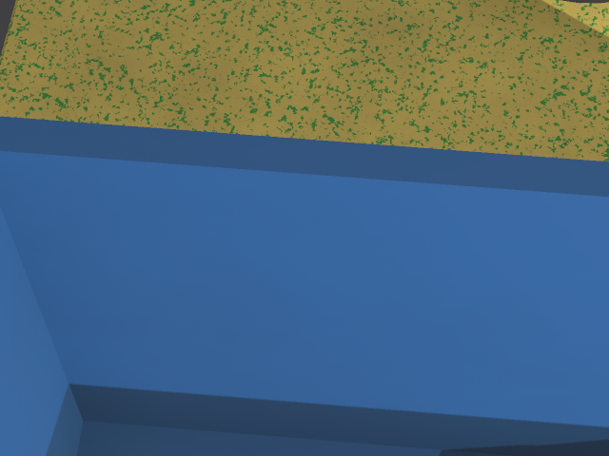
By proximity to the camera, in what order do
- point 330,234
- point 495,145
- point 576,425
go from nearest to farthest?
point 330,234
point 576,425
point 495,145

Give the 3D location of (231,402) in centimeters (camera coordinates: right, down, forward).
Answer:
(-2.9, 7.1, 52.9)

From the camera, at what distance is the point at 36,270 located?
0.44m

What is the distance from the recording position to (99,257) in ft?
1.40

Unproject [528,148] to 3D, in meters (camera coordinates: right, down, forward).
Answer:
(0.109, -0.039, 0.635)

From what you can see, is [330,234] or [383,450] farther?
[383,450]

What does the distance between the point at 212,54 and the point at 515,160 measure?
0.32 meters

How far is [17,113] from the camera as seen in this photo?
642 millimetres

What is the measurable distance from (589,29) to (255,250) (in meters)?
0.32

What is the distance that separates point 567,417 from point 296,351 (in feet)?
0.38

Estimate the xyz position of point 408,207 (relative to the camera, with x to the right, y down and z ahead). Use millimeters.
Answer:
(30, -6, 381)

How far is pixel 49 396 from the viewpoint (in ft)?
1.61

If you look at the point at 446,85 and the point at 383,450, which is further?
the point at 446,85

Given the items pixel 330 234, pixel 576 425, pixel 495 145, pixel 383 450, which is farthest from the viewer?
pixel 495 145

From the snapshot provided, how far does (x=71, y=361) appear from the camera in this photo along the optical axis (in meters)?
0.51

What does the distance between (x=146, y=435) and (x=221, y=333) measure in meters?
0.11

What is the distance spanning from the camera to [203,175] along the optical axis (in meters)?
0.37

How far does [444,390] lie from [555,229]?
0.433 feet

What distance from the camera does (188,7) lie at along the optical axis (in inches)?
26.57

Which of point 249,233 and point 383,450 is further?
point 383,450

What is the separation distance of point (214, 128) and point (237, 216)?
250 mm

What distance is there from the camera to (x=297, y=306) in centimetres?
44.5

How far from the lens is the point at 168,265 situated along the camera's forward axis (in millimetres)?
426
